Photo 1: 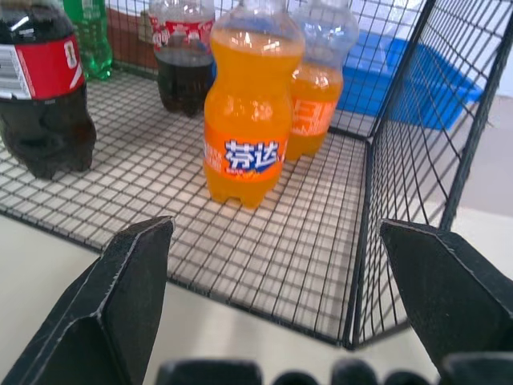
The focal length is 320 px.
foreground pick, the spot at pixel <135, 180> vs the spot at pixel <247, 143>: The spot at pixel <247, 143>
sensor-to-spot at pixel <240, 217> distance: 10 inches
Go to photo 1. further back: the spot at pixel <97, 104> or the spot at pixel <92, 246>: The spot at pixel <97, 104>
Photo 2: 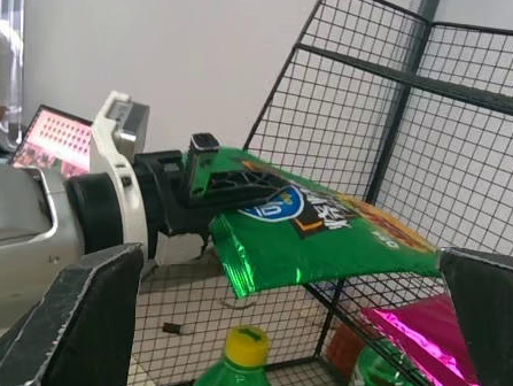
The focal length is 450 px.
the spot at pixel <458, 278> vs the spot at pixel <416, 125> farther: The spot at pixel <416, 125>
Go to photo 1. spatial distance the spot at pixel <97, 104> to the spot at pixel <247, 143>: 9 inches
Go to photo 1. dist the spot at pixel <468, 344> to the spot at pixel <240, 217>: 8 inches
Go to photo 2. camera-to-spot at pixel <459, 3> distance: 27 inches
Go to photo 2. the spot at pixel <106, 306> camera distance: 3 inches
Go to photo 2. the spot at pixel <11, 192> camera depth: 8 inches
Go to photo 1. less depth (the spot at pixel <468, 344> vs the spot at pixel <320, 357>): The spot at pixel <468, 344>
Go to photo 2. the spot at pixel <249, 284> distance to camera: 9 inches
